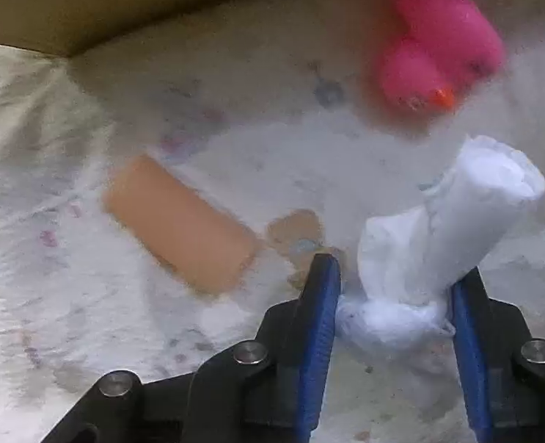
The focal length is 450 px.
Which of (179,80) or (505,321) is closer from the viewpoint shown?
(505,321)

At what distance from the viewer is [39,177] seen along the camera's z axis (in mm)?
150

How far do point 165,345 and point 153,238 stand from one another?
0.116ft

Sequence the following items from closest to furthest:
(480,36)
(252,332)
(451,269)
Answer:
(451,269) → (480,36) → (252,332)

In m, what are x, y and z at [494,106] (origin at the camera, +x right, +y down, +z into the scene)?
(0.078, -0.040, 0.141)

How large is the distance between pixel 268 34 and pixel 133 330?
11.3 cm

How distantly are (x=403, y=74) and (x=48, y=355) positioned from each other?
0.533ft

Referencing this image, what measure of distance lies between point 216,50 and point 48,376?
0.14 meters

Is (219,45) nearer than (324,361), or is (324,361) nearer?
(324,361)

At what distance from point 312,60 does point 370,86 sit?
23 millimetres

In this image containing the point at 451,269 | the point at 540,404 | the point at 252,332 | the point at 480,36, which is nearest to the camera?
the point at 540,404

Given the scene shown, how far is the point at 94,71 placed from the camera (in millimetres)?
153

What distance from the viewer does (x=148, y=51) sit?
0.504 feet

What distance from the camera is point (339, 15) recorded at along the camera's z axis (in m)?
0.15

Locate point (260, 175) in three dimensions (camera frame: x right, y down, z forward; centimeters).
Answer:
(-0.4, -1.5, 15.1)

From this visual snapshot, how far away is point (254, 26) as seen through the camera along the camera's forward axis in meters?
0.15

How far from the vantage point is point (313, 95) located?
0.15 metres

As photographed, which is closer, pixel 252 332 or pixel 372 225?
pixel 372 225

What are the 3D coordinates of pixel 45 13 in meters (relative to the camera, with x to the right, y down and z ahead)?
(-0.070, -0.055, 0.110)

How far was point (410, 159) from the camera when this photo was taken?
0.14 meters

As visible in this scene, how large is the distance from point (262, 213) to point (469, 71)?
3.18 inches

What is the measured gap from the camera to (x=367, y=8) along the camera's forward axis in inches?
5.92

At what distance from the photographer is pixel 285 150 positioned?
0.494 feet
